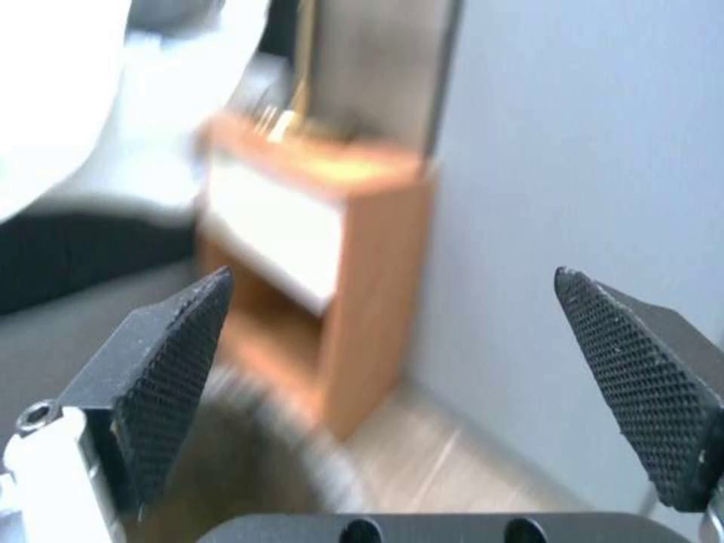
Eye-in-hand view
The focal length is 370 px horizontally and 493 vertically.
When the surface at (531, 148) and the surface at (521, 386) are compared by distance to the camera, the closer is the surface at (531, 148).
Measured point to point, the surface at (13, 93) and the surface at (521, 386) are 87.9 cm apart.
The surface at (559, 141) lies at roughly 63.1 cm from the camera.
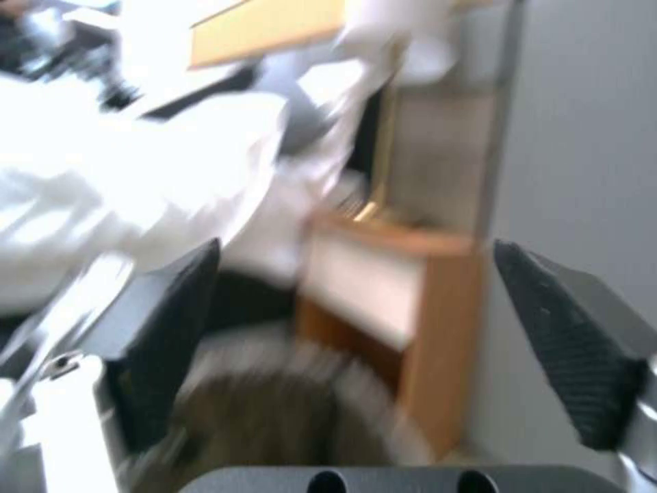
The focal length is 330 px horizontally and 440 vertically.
When the surface at (519, 356) and the surface at (14, 116) are compared by distance to the camera, the closer is the surface at (14, 116).
Measured point to point, the surface at (14, 116) and the surface at (623, 264) are 110.5 cm apart.
The surface at (208, 199) lies at roughly 59.8 cm from the camera.
